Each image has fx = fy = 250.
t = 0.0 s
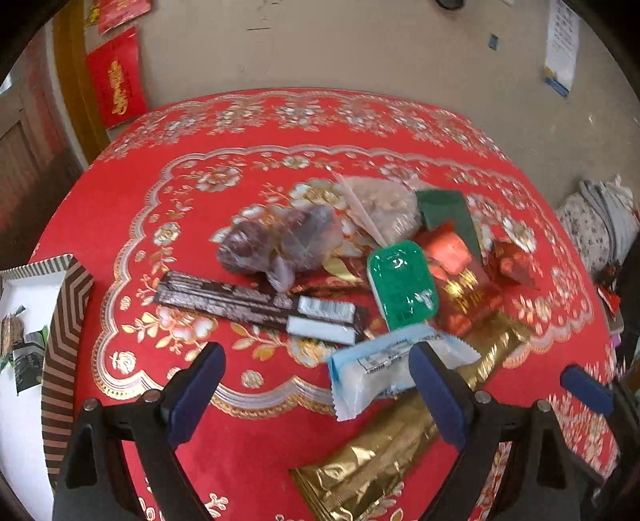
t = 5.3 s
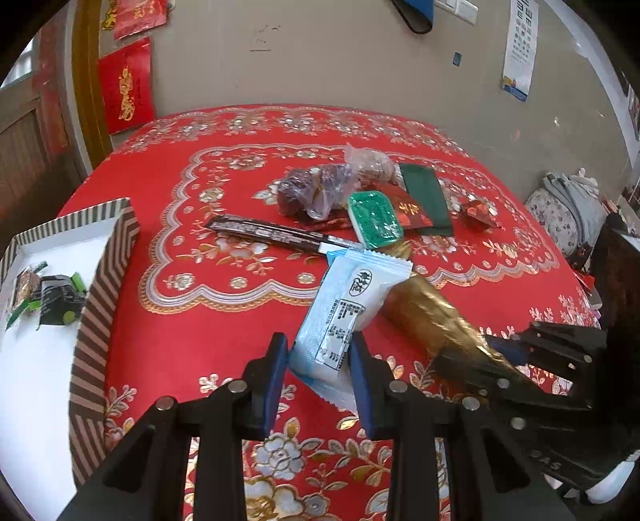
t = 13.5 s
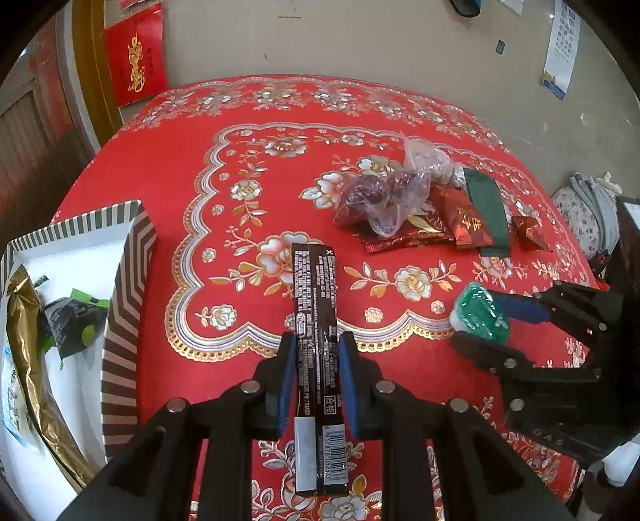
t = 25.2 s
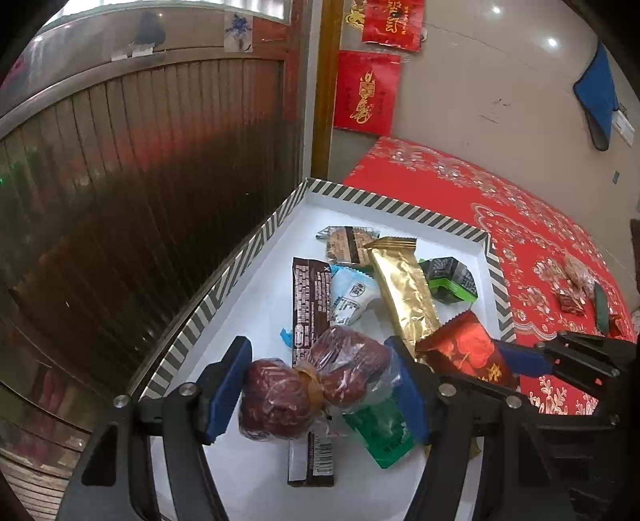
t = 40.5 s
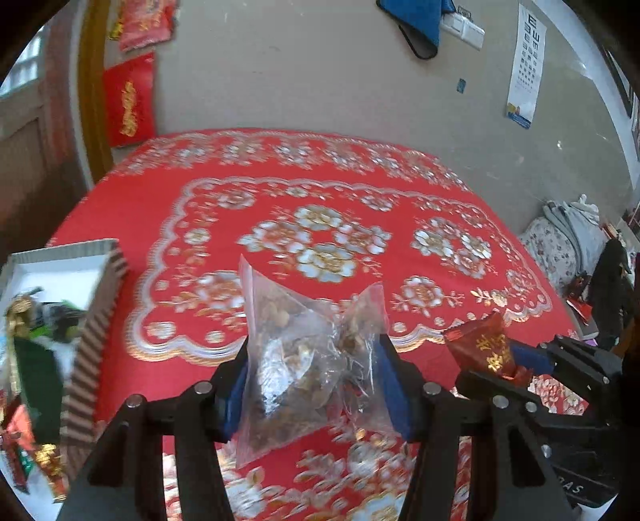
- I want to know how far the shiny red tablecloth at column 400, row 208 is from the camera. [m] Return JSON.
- {"estimate_m": 0.348}
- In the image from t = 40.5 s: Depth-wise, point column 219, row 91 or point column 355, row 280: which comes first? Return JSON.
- {"estimate": "point column 355, row 280"}
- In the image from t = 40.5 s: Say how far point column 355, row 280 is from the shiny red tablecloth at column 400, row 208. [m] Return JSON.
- {"estimate_m": 0.181}
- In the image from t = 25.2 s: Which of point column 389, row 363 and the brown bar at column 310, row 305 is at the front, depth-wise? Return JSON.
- {"estimate": "point column 389, row 363"}
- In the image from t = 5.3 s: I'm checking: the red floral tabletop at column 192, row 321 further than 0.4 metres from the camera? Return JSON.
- {"estimate": false}
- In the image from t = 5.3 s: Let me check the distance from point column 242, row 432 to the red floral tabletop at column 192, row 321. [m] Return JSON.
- {"estimate_m": 0.104}
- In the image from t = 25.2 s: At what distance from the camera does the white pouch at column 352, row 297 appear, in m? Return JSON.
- {"estimate_m": 0.163}
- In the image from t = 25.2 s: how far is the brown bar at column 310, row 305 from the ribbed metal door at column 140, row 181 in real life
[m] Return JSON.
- {"estimate_m": 0.278}
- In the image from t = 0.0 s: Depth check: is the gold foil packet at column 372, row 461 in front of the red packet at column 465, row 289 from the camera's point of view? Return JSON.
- {"estimate": true}
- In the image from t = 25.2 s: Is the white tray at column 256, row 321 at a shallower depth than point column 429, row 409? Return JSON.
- {"estimate": false}
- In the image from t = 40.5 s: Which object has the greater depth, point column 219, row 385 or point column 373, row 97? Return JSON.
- {"estimate": "point column 373, row 97"}
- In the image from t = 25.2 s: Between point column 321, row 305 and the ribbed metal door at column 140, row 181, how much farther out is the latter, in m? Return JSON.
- {"estimate_m": 0.088}
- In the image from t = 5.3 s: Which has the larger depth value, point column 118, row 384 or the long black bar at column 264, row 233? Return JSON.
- {"estimate": "long black bar at column 264, row 233"}
